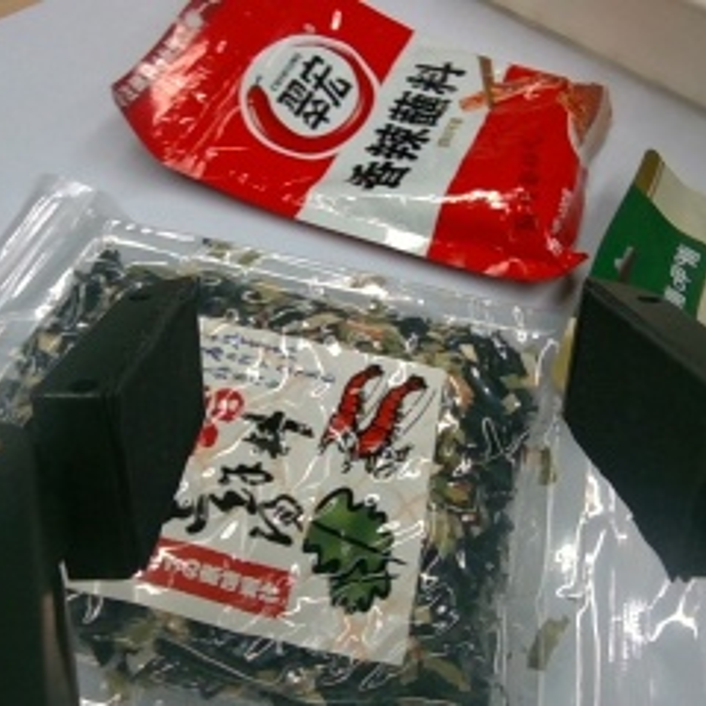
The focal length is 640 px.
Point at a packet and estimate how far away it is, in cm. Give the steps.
Location: (404, 142)
Edge pixels: (146, 55), (579, 187)
Span in the image = sqrt((579 - 146)**2 + (187 - 55)**2) = 453 px
Real span ~ 20.5 cm
Distance from the camera = focal length * real span / span in the image = 640 * 20.5 / 453 = 29.0 cm
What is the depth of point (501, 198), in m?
0.26
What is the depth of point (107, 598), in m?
0.17
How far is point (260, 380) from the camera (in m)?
0.22
